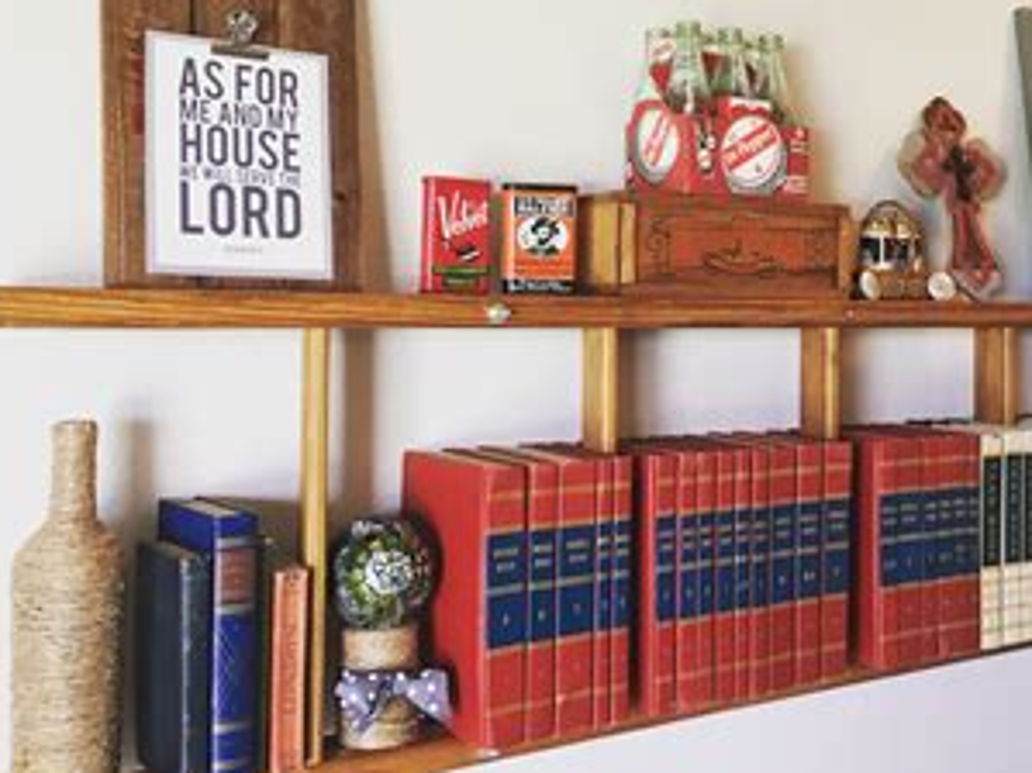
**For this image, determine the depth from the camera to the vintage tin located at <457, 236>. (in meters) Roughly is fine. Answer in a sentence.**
The vintage tin located at <457, 236> is at a depth of 1.76 m.

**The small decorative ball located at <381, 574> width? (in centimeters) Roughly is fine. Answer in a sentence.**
The width of the small decorative ball located at <381, 574> is 9 cm.

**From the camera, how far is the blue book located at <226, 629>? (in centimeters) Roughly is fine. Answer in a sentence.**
The camera sees the blue book located at <226, 629> at a depth of 159 cm.

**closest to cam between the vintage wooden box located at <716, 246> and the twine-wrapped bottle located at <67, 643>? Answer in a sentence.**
Looking at the vintage wooden box located at <716, 246> and the twine-wrapped bottle located at <67, 643>, what sits nearer the lens is the twine-wrapped bottle.

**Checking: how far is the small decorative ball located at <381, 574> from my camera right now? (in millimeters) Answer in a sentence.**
The depth of the small decorative ball located at <381, 574> is 1682 mm.

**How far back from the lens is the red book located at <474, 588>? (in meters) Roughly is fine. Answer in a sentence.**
The distance between the lens and the red book located at <474, 588> is 1.70 m.

